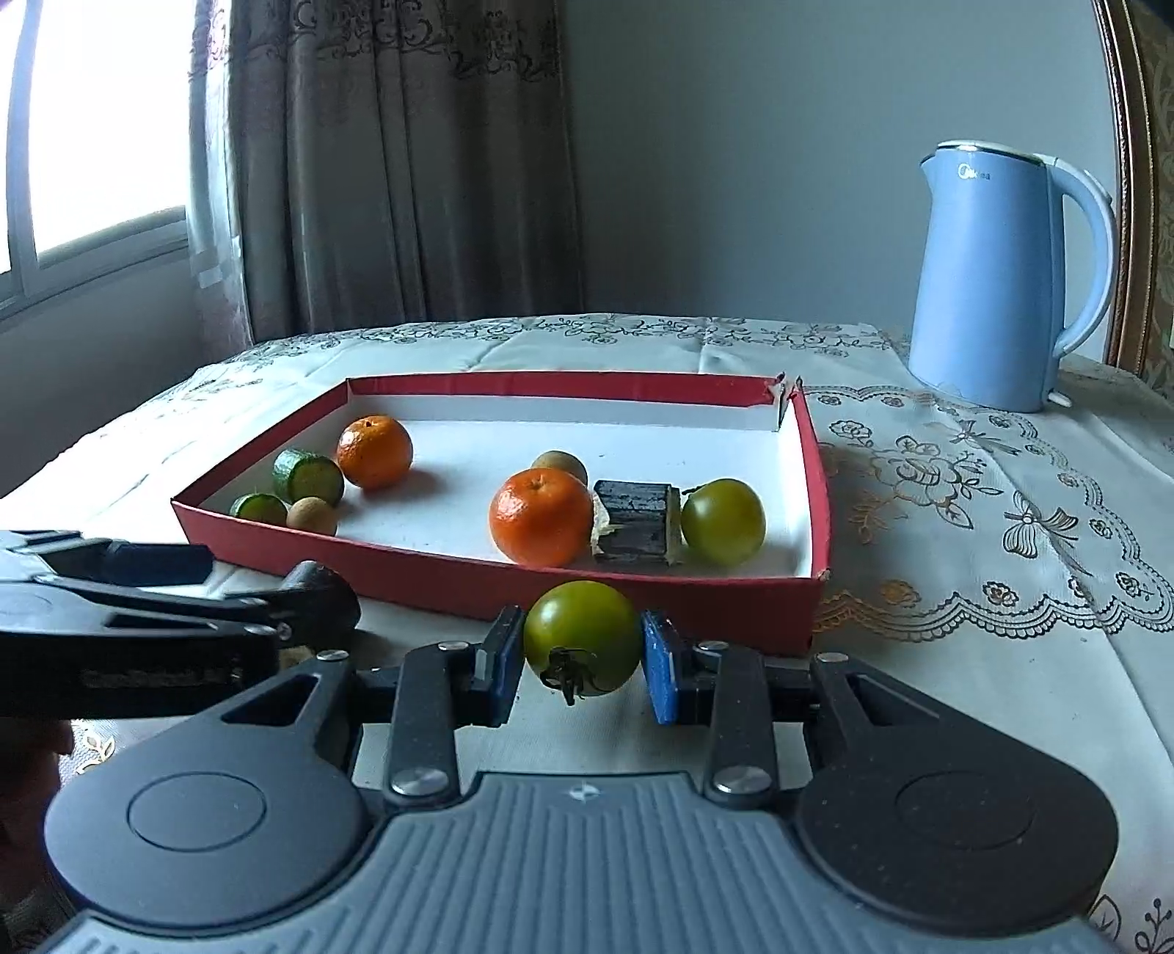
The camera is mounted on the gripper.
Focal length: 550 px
Input: Moving the light blue kettle the greatest distance sideways to touch a side border, which border, left or right, would it touch?
Output: left
Input: Suppose the robot spins its wrist half a turn around the camera's viewing axis. Would the light blue kettle then appear right or left of the green tomato seen at (723, 518)?
Output: left
Input: If you rotated the image a full 360 degrees, which side of the green fruit seen at (299, 472) would the green tomato seen at (723, 518) be on, left or right?
Output: right
Input: Suppose someone insists the green tomato seen at (723, 518) is not farther from the camera than the light blue kettle. Are they wrong or right?
Output: right
